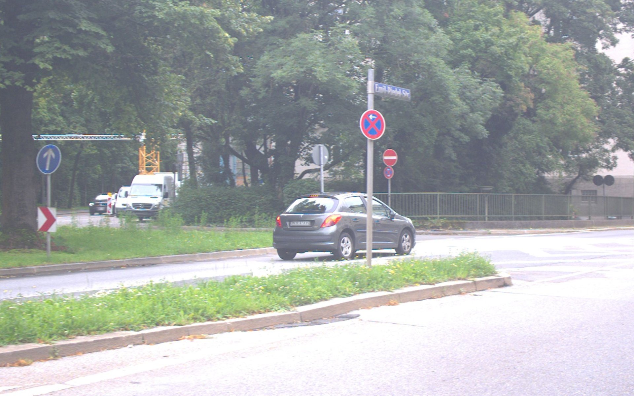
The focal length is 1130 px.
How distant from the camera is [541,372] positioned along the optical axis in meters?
9.37

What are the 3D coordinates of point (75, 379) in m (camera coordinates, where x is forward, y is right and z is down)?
(8.71, -1.85, 1.42)

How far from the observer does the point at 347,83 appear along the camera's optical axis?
35737 millimetres

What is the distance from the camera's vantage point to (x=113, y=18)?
25268mm

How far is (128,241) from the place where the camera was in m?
27.8

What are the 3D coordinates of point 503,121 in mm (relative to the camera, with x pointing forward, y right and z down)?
(49298, 8217, -3144)

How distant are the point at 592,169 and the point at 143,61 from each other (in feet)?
126

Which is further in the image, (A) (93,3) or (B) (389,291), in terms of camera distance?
(A) (93,3)

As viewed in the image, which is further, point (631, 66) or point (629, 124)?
point (631, 66)

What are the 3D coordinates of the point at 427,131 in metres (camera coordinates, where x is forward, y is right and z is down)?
(46.37, 4.61, -2.55)

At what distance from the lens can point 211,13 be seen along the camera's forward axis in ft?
74.3

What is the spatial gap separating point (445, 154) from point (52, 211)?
2881cm

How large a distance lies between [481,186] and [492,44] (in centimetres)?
892

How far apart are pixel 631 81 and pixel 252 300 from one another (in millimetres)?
53172

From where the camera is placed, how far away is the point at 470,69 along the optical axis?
43084 millimetres

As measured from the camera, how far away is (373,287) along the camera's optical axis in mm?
14388

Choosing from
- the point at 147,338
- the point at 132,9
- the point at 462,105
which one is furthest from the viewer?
the point at 462,105

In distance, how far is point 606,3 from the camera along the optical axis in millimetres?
54486

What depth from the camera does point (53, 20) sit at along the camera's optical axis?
904 inches

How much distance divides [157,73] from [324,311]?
15302mm

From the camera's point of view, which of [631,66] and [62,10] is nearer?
[62,10]

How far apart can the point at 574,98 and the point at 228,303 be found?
36931 mm

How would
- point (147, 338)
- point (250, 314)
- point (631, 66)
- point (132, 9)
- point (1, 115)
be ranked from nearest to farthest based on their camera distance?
point (147, 338) < point (250, 314) < point (132, 9) < point (1, 115) < point (631, 66)
